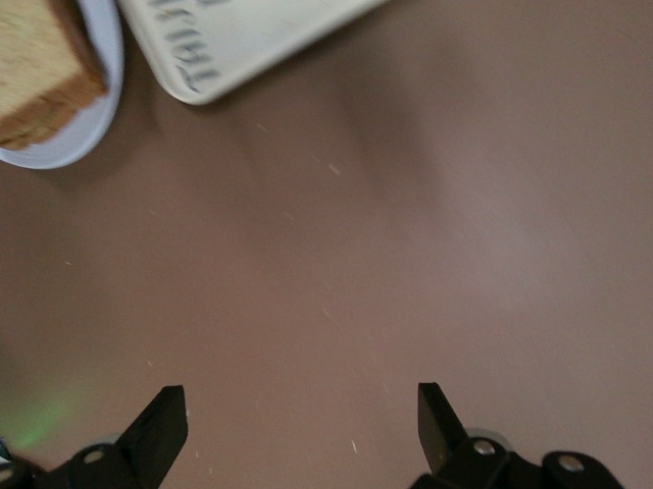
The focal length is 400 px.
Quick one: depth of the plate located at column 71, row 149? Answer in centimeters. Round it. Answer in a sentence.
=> The estimated depth of the plate located at column 71, row 149 from the camera is 36 cm.
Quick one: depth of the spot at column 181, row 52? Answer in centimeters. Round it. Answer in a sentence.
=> The estimated depth of the spot at column 181, row 52 from the camera is 34 cm.
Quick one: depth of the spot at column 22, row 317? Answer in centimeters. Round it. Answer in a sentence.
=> The estimated depth of the spot at column 22, row 317 from the camera is 49 cm.
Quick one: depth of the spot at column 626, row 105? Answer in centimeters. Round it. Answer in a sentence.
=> The estimated depth of the spot at column 626, row 105 from the camera is 28 cm.
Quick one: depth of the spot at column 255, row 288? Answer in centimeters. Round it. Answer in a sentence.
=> The estimated depth of the spot at column 255, row 288 from the camera is 39 cm.
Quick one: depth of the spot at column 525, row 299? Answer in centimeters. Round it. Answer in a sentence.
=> The estimated depth of the spot at column 525, row 299 from the camera is 33 cm.
